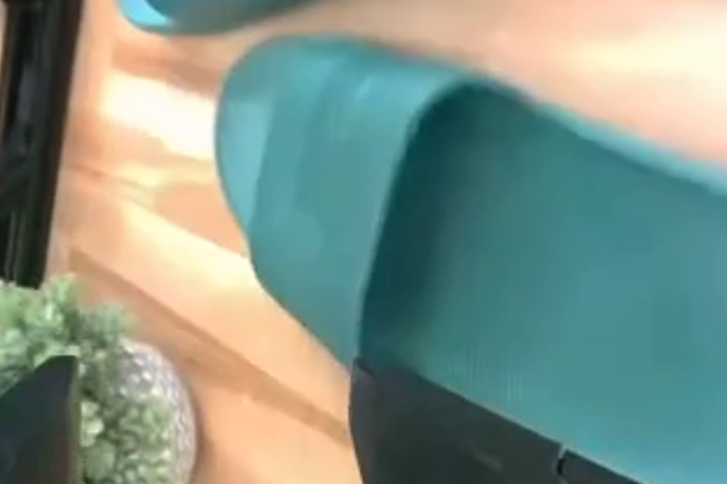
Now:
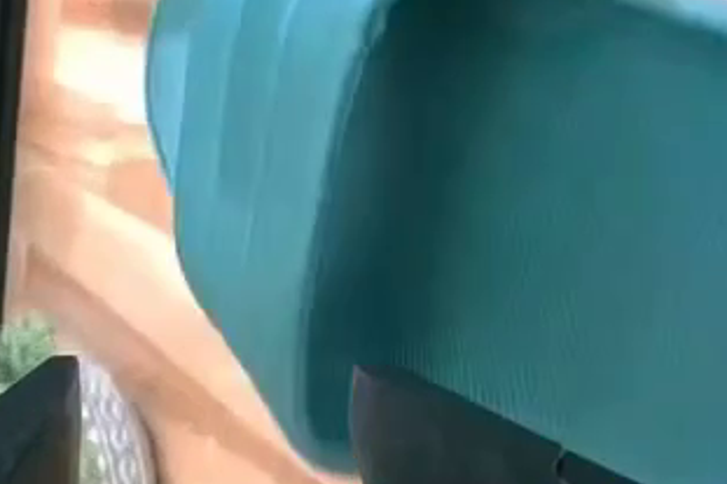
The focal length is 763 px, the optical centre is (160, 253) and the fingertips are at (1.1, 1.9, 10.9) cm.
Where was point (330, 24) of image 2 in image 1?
[384, 122]
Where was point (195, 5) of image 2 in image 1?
[265, 83]
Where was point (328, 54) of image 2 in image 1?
[383, 142]
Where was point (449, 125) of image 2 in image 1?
[449, 182]
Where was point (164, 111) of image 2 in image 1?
[232, 153]
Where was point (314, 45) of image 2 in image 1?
[373, 133]
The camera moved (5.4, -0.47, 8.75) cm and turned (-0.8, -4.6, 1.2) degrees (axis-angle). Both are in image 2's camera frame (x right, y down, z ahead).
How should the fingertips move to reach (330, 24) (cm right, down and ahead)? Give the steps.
Same point in image 1: (384, 122)
Lens distortion: small
Without the rotation = (384, 122) rotated by (0.8, 4.6, -1.2) degrees = (450, 102)
Disparity in x = 450 − 330 = 120 px
Pixels from centre = 450 − 160 = 290 px
Depth = (focal length × move right − pixels from centre × move ahead) / disparity = (763 × 5.4 − 290 × 8.75) / 120 = (4120.2 − 2537.5) / 120 = 1582.7 / 120 = 13.2 cm
Right of the camera = (x − centre x) × depth / focal length = (330 − 160) × 13.2 / 763 = 2.9 cm
Down from the camera = (y − centre y) × depth / focal length = (24 − 253) × 13.2 / 763 = -4.0 cm
From the fingertips = (right, down, depth) − fingertips = (2.9, -4.0, 13.2) − (1.1, 1.9, 10.9) = (1.8, -5.9, 2.3) cm
Would the fingertips close on that exact spot? no
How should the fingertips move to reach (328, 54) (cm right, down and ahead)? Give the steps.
Same point in image 1: (383, 142)
Lens distortion: small
Without the rotation = (383, 142) rotated by (0.8, 4.6, -1.2) degrees = (449, 122)
Disparity in x = 449 − 328 = 121 px
Pixels from centre = 449 − 160 = 289 px
Depth = (focal length × move right − pixels from centre × move ahead) / disparity = (763 × 5.4 − 289 × 8.75) / 121 = (4120.2 − 2528.75) / 121 = 1591.45 / 121 = 13.2 cm
Right of the camera = (x − centre x) × depth / focal length = (328 − 160) × 13.2 / 763 = 2.9 cm
Down from the camera = (y − centre y) × depth / focal length = (54 − 253) × 13.2 / 763 = -3.4 cm
From the fingertips = (right, down, depth) − fingertips = (2.9, -3.4, 13.2) − (1.1, 1.9, 10.9) = (1.8, -5.3, 2.3) cm
Would the fingertips close on that exact spot? no
